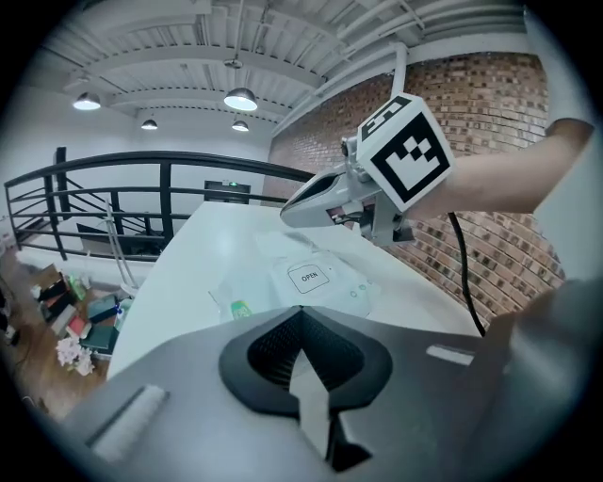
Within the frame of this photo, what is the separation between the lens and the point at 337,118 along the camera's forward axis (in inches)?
64.46

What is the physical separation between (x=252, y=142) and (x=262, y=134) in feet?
1.837

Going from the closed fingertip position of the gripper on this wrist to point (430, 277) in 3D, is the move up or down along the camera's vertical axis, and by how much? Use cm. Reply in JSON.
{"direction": "down", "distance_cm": 21.3}

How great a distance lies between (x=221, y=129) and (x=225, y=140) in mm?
475

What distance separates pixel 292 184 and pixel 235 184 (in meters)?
4.108

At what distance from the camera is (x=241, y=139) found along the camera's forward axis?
4754 mm

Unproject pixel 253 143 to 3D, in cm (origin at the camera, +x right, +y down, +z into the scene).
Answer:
(-196.1, -391.3, 503.1)

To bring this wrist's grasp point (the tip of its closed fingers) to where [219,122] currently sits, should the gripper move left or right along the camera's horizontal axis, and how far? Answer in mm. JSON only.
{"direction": "left", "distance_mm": 3150}

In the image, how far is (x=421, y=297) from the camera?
0.236m

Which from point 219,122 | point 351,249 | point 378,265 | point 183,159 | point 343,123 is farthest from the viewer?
point 219,122

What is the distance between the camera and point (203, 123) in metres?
3.818

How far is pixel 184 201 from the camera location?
4.698 m

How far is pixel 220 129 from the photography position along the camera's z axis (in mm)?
4216

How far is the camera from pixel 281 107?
3402 mm

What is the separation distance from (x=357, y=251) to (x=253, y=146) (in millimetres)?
6428

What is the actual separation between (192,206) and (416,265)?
6.956m

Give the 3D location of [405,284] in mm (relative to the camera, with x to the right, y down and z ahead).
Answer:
(236, 105, 275)

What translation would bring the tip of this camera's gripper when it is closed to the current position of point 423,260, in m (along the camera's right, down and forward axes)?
(0.847, 0.097, 0.709)

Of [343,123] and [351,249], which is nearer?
[351,249]

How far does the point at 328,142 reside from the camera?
1.856 m

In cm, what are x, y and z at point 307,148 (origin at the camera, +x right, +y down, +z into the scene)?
(10.8, -172.4, 243.3)

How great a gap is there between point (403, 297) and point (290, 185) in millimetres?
3206

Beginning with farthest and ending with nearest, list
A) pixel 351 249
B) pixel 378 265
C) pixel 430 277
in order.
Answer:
pixel 430 277, pixel 351 249, pixel 378 265

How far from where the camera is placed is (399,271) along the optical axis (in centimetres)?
33.0

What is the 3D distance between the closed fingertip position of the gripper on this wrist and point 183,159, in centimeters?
105.8

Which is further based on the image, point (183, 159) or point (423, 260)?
point (423, 260)

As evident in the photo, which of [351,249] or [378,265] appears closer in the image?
[378,265]
